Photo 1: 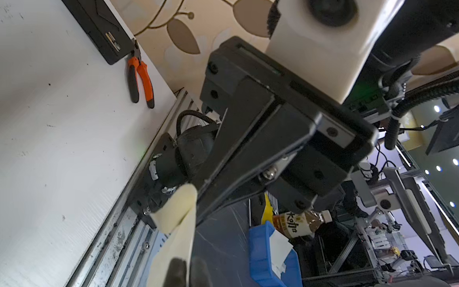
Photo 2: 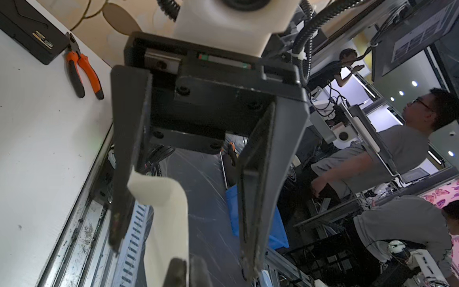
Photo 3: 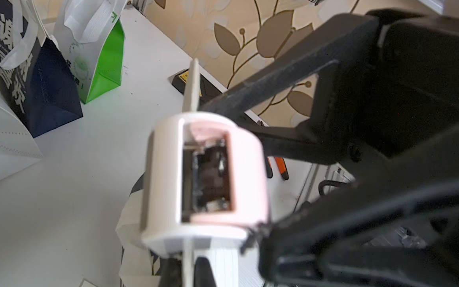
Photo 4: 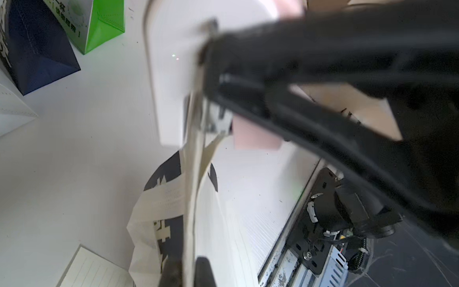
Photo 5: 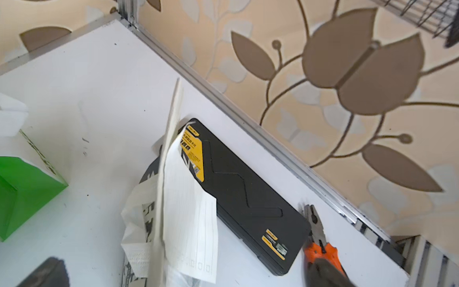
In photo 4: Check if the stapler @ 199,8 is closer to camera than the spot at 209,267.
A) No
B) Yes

B

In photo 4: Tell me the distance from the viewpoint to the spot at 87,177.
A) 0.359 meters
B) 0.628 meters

A

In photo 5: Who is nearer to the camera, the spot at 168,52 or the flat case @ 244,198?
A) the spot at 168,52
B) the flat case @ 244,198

B

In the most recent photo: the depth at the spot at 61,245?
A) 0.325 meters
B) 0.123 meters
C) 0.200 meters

A

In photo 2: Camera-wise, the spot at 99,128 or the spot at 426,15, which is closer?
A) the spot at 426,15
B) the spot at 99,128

B

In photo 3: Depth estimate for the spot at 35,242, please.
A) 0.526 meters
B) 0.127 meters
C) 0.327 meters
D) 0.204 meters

C

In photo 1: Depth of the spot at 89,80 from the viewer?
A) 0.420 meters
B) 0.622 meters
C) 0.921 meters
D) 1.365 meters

A

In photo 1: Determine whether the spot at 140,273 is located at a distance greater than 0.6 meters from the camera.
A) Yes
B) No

B

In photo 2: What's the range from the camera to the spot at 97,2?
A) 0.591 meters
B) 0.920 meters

A

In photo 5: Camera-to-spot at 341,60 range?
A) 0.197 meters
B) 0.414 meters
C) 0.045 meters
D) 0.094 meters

B

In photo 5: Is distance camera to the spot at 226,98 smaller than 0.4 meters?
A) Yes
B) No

B

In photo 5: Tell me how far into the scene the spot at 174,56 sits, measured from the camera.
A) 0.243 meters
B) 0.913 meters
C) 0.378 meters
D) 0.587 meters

D

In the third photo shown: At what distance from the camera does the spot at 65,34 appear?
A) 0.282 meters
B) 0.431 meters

B

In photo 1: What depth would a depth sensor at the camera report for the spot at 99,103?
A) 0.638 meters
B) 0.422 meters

B

